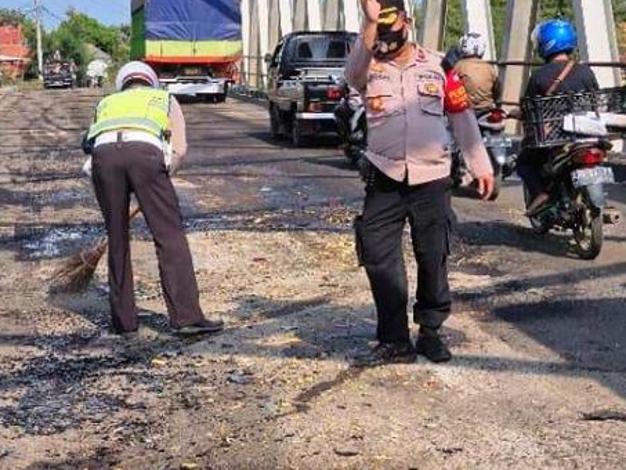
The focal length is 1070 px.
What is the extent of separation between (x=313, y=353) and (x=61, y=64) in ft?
193

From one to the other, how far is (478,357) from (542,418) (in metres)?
0.86

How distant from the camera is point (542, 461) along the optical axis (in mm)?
3757

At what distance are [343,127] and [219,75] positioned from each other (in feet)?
67.2

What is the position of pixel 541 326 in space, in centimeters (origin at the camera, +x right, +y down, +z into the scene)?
(116, 47, 558)

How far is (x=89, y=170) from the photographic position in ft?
18.5

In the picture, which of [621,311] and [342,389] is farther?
[621,311]

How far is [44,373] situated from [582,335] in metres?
2.61

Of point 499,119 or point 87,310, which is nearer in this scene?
point 87,310

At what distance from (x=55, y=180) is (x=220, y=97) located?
67.6 ft

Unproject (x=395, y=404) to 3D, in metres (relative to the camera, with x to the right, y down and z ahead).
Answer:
(0.33, 0.68, 4.36)

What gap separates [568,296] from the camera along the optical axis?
20.6ft

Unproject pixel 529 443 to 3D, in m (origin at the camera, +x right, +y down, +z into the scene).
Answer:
(0.77, 0.74, 3.92)

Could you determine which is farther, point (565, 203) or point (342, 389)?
point (565, 203)

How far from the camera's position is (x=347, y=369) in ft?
15.8

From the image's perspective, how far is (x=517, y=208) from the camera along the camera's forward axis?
9869 mm

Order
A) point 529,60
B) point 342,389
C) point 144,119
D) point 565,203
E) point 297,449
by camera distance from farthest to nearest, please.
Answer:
point 529,60, point 565,203, point 144,119, point 342,389, point 297,449

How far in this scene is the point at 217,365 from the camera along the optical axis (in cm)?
494

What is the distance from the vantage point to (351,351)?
5.09 m

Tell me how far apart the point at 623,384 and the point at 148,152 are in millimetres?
2526

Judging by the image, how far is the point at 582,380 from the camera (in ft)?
15.3

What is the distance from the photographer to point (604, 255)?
754 centimetres

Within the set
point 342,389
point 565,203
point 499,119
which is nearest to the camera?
point 342,389
